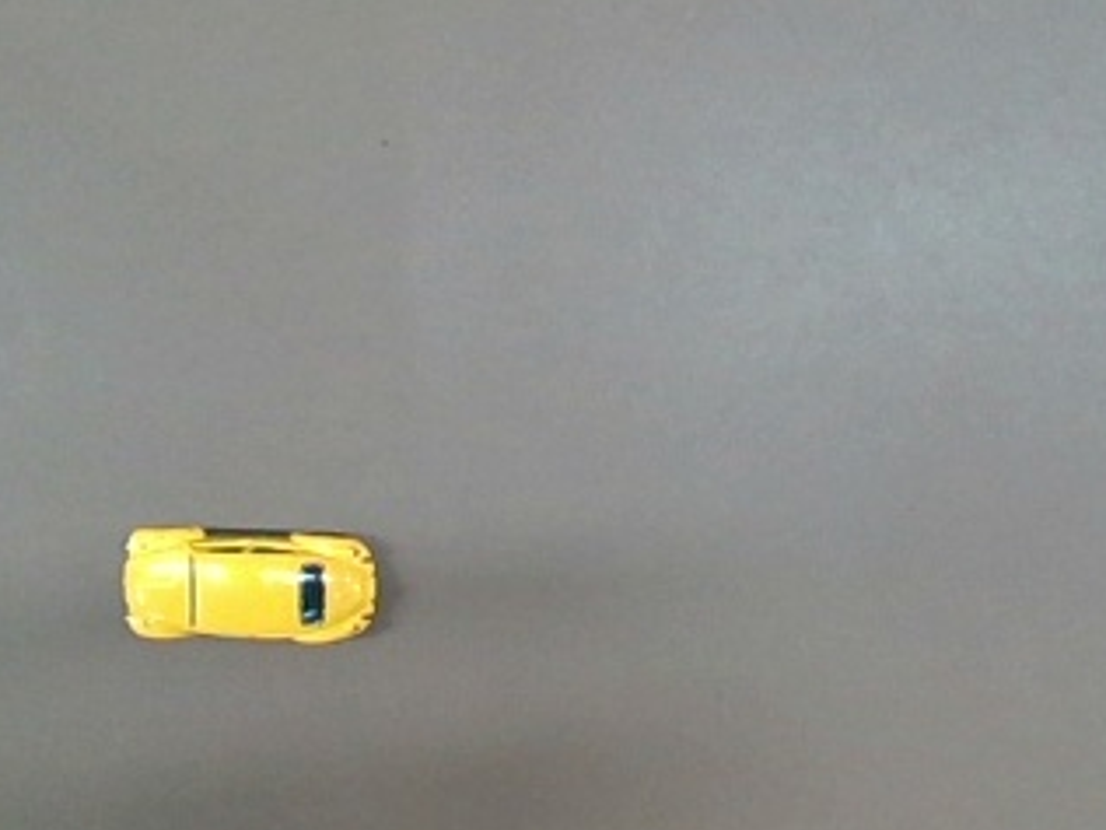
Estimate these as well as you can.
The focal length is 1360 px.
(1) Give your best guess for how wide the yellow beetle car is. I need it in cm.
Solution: 4.5
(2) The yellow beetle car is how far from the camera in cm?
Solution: 55.3
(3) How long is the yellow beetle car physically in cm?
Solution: 10.3
